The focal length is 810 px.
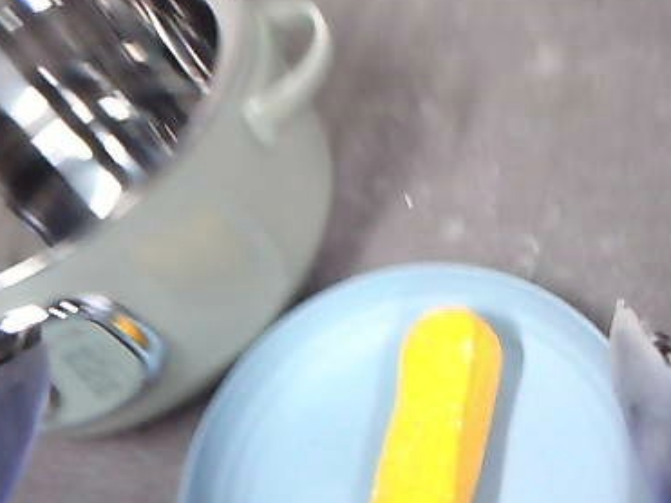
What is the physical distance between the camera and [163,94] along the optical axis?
1.580ft

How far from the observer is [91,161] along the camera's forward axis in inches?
19.33

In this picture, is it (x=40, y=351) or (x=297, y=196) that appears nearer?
(x=40, y=351)

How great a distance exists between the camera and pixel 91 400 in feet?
1.18

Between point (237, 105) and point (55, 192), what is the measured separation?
0.19 meters

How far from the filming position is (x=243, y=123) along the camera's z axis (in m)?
0.35

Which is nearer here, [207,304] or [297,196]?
[207,304]

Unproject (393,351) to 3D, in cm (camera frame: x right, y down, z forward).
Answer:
(2.7, 4.7, 38.8)

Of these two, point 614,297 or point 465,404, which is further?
point 614,297

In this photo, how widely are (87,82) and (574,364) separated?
31.2cm

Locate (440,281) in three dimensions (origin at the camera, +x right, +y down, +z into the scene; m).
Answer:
(0.049, 0.014, 0.385)

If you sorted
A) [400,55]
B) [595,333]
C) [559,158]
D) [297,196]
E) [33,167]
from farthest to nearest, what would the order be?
[400,55] > [33,167] > [559,158] > [297,196] > [595,333]

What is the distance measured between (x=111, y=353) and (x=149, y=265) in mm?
41

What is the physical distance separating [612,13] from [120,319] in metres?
0.34

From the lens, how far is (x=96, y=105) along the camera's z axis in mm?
480

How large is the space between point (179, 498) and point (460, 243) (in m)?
0.18

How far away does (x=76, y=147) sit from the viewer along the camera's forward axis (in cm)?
48.6

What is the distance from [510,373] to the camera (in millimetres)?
364

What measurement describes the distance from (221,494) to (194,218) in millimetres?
124

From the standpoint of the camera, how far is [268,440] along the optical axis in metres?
0.38

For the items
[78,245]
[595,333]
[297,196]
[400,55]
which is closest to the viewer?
[78,245]

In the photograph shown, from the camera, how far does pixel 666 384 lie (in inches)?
4.38

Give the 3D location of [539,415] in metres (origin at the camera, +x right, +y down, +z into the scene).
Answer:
(0.086, 0.068, 0.349)
